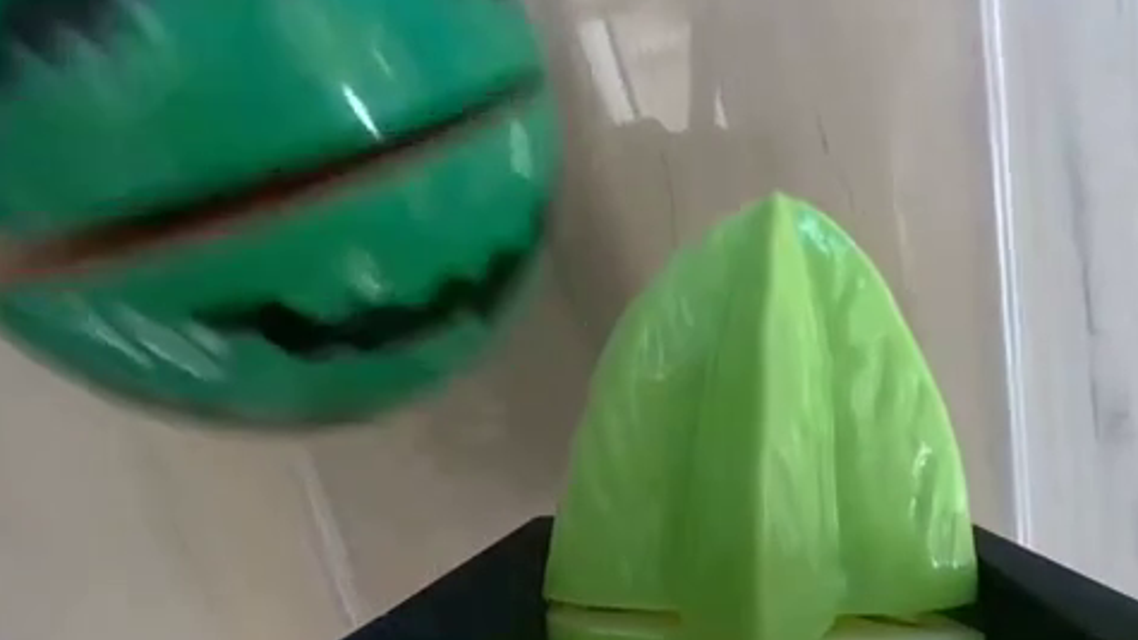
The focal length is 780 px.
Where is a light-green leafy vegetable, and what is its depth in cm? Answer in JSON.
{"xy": [763, 461], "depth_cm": 7.6}
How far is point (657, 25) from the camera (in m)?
0.110
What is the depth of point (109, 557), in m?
0.133
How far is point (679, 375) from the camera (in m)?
0.082
